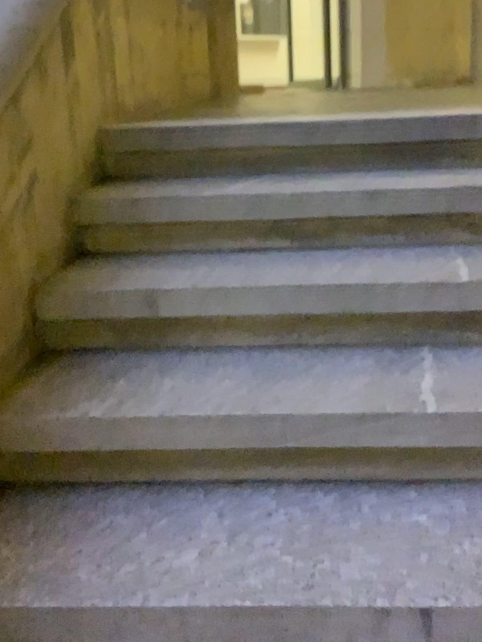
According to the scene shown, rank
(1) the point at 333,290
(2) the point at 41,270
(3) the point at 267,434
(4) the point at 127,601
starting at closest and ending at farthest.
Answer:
(4) the point at 127,601 → (3) the point at 267,434 → (1) the point at 333,290 → (2) the point at 41,270

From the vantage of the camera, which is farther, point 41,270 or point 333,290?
point 41,270

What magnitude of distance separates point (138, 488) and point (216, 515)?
0.59 ft

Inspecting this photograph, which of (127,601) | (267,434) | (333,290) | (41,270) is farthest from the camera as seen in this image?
(41,270)

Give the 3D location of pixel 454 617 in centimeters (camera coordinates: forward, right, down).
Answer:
(122, 30, 42)

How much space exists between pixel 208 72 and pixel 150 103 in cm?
150

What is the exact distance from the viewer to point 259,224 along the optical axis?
205 centimetres

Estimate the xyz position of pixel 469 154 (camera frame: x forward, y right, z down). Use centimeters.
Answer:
(226, 63, -46)

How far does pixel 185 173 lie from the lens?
225 centimetres

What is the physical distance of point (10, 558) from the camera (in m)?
1.37

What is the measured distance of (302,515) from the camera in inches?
56.9

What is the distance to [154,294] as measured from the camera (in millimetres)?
1805

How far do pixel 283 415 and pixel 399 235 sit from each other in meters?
0.67

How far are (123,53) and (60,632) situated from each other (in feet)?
6.17

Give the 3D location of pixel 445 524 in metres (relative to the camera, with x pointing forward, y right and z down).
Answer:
(1.39, 0.34, 0.33)

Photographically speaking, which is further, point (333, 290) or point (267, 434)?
point (333, 290)

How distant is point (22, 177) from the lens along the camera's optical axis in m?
1.78

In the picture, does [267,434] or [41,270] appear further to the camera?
[41,270]

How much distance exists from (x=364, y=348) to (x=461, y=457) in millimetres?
333

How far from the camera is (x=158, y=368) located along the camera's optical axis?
5.71 feet

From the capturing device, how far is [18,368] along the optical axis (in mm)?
1742

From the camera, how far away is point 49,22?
6.56 feet

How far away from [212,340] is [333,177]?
0.61 m
